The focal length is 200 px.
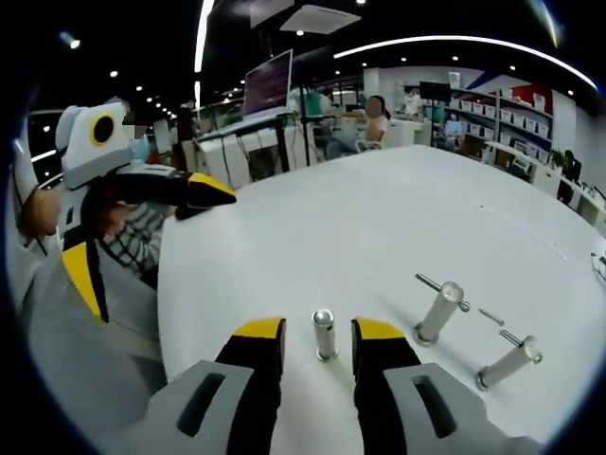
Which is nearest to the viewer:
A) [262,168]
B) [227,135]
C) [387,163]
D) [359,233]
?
[359,233]

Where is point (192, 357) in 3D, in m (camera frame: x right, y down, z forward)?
(-0.115, 0.121, 0.138)

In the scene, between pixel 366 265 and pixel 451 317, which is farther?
pixel 366 265

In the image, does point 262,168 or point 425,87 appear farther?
point 425,87

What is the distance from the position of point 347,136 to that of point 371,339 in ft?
7.242

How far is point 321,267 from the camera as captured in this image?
9.27 inches

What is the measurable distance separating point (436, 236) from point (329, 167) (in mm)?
398

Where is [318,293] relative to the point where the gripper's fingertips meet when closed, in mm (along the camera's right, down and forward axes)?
(2, 3, 78)

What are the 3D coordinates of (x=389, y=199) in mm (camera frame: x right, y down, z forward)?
(150, -62, 371)

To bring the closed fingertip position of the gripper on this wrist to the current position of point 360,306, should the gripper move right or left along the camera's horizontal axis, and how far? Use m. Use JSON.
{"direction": "right", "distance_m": 0.042}

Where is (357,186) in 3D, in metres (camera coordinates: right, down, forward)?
(0.100, -0.101, 0.437)

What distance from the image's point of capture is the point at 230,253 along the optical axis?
0.273 metres

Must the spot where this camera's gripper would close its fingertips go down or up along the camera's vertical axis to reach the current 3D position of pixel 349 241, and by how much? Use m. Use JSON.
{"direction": "up", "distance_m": 0.048}

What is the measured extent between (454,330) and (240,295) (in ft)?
0.750

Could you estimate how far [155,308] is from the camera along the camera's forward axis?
19.4 centimetres

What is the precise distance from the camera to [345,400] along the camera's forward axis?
10.9cm

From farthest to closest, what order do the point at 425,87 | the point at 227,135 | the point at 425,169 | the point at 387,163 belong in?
the point at 425,87 → the point at 387,163 → the point at 425,169 → the point at 227,135

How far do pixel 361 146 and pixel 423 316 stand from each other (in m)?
2.113

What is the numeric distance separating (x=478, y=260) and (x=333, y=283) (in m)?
0.208

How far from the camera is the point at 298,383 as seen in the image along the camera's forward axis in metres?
0.124

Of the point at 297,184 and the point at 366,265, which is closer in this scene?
the point at 366,265

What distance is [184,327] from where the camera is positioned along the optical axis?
0.167 metres

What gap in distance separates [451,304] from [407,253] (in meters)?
0.137

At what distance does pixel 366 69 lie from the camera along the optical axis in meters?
4.339

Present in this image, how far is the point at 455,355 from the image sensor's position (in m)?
0.117

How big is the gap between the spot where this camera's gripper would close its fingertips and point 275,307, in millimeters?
80

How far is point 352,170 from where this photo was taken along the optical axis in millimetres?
538
